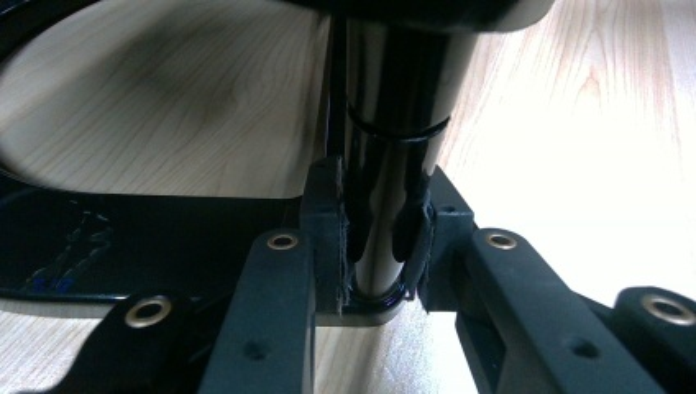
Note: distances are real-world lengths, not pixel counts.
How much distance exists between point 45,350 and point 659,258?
203 millimetres

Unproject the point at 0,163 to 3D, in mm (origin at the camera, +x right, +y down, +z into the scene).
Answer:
(-142, -14, 145)

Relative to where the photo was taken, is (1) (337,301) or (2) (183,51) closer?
(1) (337,301)

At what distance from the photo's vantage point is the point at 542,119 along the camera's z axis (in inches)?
6.59

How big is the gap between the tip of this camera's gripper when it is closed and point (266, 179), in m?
0.054

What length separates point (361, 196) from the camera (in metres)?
0.077

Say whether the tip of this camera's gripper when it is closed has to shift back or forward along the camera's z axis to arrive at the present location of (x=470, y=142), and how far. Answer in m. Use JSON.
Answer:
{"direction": "forward", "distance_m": 0.046}

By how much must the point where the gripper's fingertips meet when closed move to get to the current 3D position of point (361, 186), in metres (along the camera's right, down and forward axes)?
(-0.007, -0.004, -0.036)

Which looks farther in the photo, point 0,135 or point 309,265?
point 0,135

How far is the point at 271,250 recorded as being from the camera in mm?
73

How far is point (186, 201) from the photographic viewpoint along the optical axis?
11.5 centimetres

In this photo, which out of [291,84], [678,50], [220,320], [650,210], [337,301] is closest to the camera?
[220,320]

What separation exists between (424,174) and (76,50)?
8.21 inches

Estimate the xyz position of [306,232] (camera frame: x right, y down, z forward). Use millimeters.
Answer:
(-9, 8, 80)

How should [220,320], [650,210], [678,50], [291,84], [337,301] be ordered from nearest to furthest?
1. [220,320]
2. [337,301]
3. [650,210]
4. [291,84]
5. [678,50]

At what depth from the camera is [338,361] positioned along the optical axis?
10.4cm

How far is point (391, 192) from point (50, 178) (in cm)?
14.5

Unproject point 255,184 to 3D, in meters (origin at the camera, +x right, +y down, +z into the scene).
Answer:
(-0.037, -0.005, 0.142)

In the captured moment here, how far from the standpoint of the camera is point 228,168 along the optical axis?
14.6cm

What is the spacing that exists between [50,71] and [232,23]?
0.309ft

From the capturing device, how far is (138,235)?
103mm

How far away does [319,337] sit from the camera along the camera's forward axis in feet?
0.338

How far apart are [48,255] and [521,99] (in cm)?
19.6

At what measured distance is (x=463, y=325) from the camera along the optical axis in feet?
0.255

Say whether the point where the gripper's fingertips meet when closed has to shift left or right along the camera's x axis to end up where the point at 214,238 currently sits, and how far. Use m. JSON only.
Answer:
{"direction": "left", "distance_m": 0.049}

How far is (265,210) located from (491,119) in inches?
4.56

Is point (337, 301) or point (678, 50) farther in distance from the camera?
point (678, 50)
